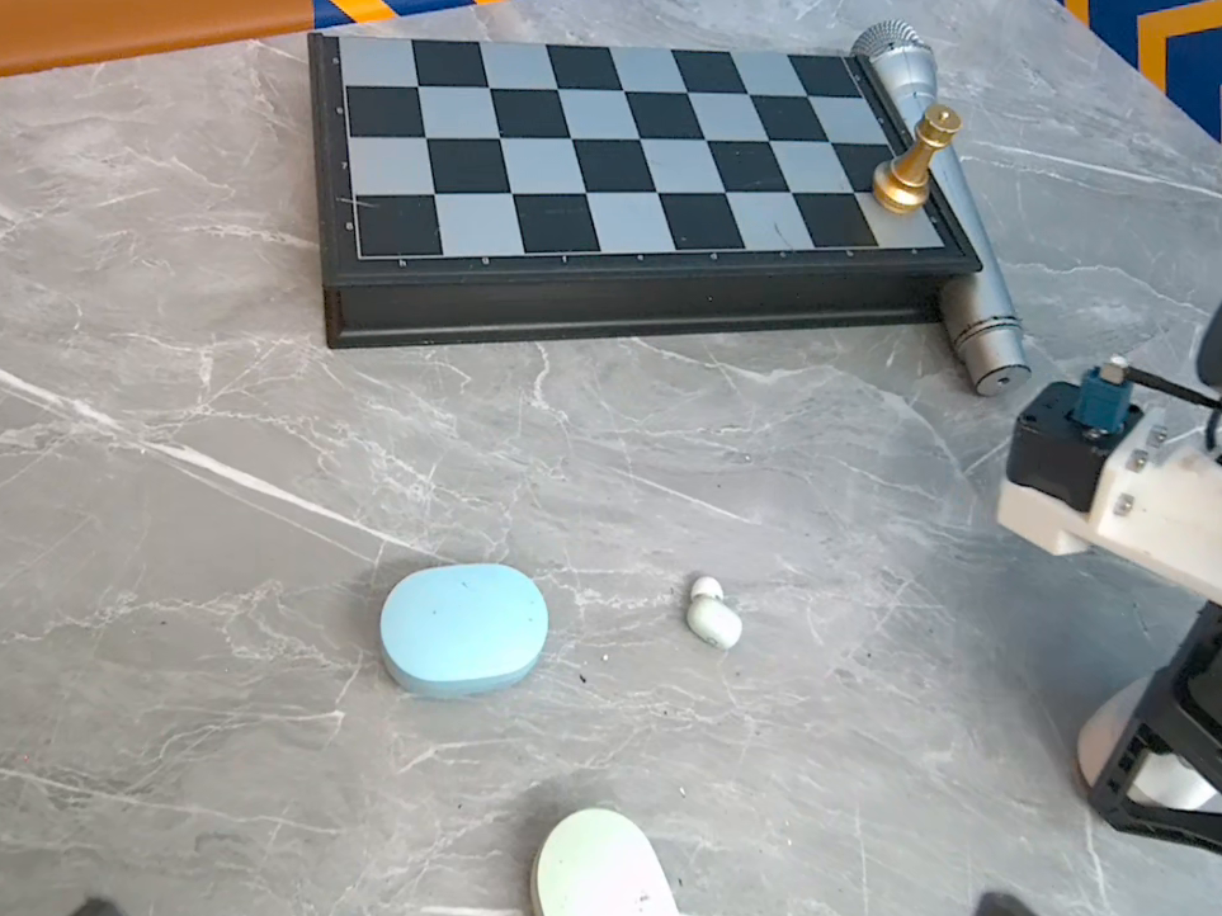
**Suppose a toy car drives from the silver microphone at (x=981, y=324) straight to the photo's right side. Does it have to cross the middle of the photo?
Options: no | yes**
no

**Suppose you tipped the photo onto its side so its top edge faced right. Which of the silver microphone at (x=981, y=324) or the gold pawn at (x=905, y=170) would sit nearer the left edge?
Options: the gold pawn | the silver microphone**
the silver microphone

